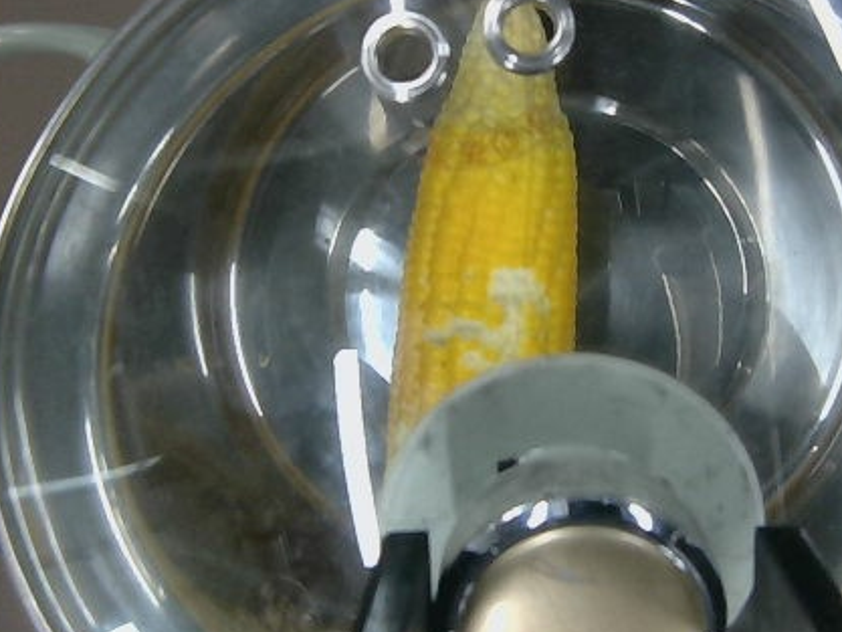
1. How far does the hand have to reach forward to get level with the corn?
about 7.8 centimetres
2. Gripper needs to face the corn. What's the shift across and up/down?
left by 2.1 centimetres / up by 4.2 centimetres
